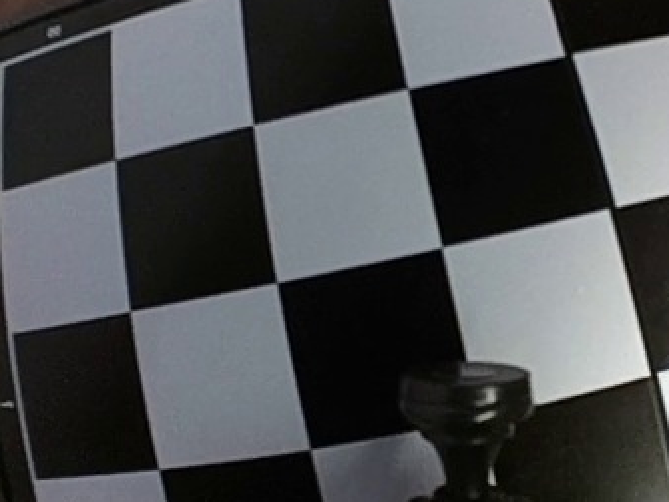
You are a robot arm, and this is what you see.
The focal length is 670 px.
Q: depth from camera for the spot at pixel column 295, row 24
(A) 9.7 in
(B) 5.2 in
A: B
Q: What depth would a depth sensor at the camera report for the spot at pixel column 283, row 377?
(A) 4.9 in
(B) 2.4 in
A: A
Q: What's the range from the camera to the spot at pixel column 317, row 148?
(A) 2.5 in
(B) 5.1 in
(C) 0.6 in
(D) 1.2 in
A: B
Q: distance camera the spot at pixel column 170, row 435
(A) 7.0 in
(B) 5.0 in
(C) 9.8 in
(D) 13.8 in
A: B
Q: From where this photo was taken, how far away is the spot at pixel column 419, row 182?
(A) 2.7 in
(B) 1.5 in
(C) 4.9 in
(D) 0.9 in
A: C
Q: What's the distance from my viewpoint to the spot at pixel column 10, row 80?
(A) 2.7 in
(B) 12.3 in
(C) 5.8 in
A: C
